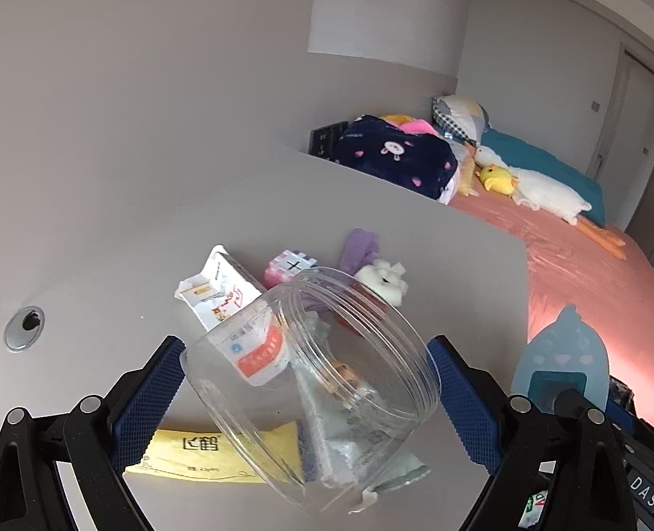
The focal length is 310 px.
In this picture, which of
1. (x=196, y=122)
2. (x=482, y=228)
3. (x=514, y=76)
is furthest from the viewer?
(x=514, y=76)

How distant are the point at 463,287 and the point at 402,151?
1.303 feet

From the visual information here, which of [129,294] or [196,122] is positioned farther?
[196,122]

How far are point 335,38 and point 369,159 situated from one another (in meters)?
0.290

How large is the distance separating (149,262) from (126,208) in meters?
0.085

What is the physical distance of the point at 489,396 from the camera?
7.3cm

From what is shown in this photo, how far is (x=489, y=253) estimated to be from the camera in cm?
41.9

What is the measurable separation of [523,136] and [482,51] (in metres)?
0.876

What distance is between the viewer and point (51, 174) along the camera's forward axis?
0.681 feet

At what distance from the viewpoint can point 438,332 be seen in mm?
293

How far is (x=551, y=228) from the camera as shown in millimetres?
1198

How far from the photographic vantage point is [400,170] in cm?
63.3

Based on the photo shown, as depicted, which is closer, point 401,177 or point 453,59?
point 401,177

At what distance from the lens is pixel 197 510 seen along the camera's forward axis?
5.50 inches

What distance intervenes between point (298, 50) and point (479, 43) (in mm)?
2628

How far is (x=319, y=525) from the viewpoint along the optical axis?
0.486 ft

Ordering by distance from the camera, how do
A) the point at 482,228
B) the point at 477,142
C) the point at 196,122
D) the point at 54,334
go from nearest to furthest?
1. the point at 54,334
2. the point at 196,122
3. the point at 482,228
4. the point at 477,142

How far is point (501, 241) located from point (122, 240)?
0.570m

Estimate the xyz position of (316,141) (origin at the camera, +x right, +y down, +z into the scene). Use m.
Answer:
(-0.022, -0.280, 0.649)

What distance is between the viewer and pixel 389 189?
1.714 ft

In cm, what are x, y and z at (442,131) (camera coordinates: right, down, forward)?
(74.7, -84.9, 171.9)

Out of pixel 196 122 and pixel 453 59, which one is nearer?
pixel 196 122

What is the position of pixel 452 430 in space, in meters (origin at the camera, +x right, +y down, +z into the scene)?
(0.107, 0.137, 0.213)
